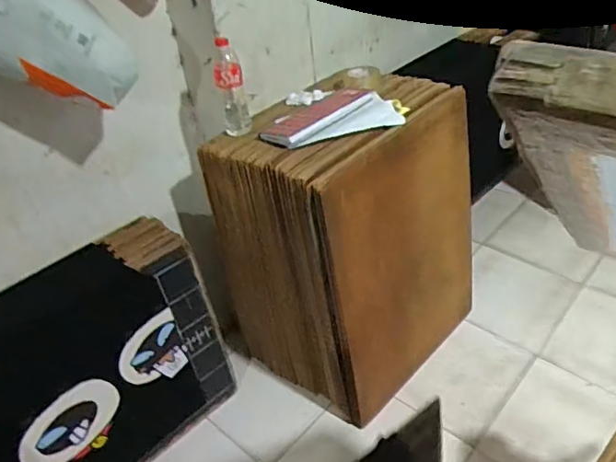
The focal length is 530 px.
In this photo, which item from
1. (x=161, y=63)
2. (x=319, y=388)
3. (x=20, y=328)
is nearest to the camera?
(x=20, y=328)

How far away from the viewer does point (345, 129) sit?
127.9cm

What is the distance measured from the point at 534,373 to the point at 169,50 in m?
1.42

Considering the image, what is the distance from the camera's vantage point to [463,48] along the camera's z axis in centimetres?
238.2

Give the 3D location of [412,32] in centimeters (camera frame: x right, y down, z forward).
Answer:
(42.5, -80.3, 214.0)

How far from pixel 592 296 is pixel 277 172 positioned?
1178 mm

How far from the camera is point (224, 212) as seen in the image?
145.5 centimetres

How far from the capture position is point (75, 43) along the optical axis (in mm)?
994

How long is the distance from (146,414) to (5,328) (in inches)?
17.37

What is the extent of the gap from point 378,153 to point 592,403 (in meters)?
0.97

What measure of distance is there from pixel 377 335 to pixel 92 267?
29.49 inches

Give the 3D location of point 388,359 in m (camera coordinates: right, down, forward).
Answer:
(0.229, 0.366, 1.511)

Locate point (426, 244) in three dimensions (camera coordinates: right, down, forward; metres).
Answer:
(0.328, 0.037, 1.458)

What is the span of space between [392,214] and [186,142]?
0.62m

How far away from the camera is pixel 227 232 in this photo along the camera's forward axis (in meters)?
1.50

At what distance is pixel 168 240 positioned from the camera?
136.4 centimetres

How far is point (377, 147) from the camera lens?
122.3 centimetres

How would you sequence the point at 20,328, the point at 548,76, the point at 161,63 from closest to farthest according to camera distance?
the point at 548,76, the point at 20,328, the point at 161,63

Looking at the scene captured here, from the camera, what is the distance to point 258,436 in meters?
1.70

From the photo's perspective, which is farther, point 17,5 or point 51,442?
point 51,442

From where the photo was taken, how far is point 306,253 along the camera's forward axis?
1259 mm

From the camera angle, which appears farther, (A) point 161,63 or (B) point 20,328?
(A) point 161,63

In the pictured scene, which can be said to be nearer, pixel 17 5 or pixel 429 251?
pixel 17 5
